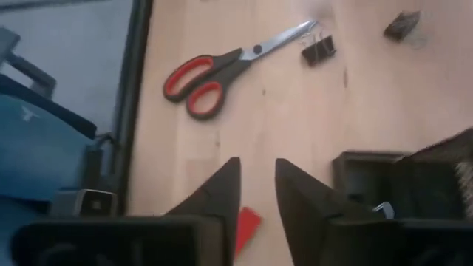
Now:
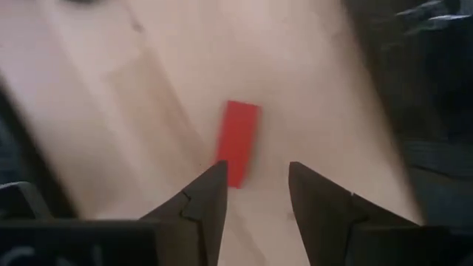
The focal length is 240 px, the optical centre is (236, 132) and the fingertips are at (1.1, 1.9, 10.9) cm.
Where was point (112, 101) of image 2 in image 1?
[183, 173]
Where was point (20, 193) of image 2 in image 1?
[110, 198]
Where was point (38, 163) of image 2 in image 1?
[124, 186]
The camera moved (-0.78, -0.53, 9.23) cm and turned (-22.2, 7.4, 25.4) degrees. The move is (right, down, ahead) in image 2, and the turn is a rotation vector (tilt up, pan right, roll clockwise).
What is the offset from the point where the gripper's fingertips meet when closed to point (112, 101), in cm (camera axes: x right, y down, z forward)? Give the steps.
Same point in image 1: (183, 173)
Lens distortion: small
Without the rotation = (183, 173) rotated by (22.2, -7.4, -25.4) degrees = (154, 108)
Parallax in x = 154 − 112 = 42 px
Pixels from centre = 154 − 236 = -82 px
Depth = (focal length × move right − pixels from centre × move ahead) ÷ parallax = (240 × (-0.78) − (-82) × 9.23) ÷ 42 = (-187.2 − (-756.86)) ÷ 42 = 569.66 ÷ 42 = 13.6 cm
Right of the camera = (x − centre x) × depth ÷ focal length = (112 − 236) × 13.6 ÷ 240 = -7.0 cm
Down from the camera = (y − centre y) × depth ÷ focal length = (101 − 132) × 13.6 ÷ 240 = -1.8 cm
From the fingertips = (right, down, depth) − fingertips = (-7.0, -1.8, 13.6) − (1.1, 1.9, 10.9) = (-8.1, -3.7, 2.7) cm
Between the fingers? no
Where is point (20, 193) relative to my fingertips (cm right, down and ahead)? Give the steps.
Same point in image 1: (110, 198)
Lens distortion: small
Without the rotation = (110, 198) rotated by (22.2, -7.4, -25.4) degrees = (101, 161)
Parallax in x = 101 − 20 = 81 px
Pixels from centre = 101 − 236 = -135 px
Depth = (focal length × move right − pixels from centre × move ahead) ÷ parallax = (240 × (-0.78) − (-135) × 9.23) ÷ 81 = (-187.2 − (-1246.05)) ÷ 81 = 1058.85 ÷ 81 = 13.1 cm
Right of the camera ≈ -12.0 cm
Down from the camera ≈ 3.3 cm
From the fingertips = (right, down, depth) − fingertips = (-12.0, 3.3, 13.1) − (1.1, 1.9, 10.9) = (-13.1, 1.4, 2.2) cm
Between the fingers? no
